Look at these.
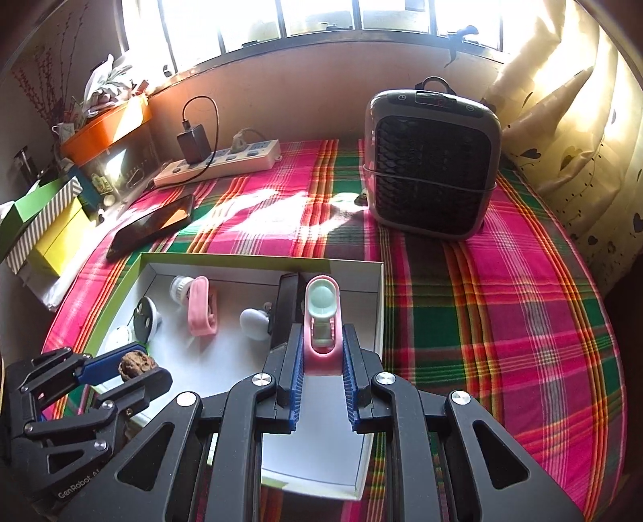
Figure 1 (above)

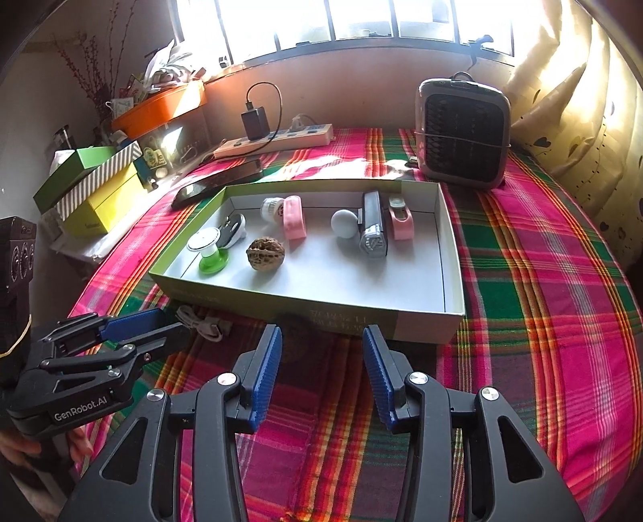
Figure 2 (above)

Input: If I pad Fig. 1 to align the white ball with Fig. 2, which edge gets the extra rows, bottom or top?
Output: bottom
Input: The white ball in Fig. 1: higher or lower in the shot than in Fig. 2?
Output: lower
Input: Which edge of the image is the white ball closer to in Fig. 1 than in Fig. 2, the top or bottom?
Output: bottom
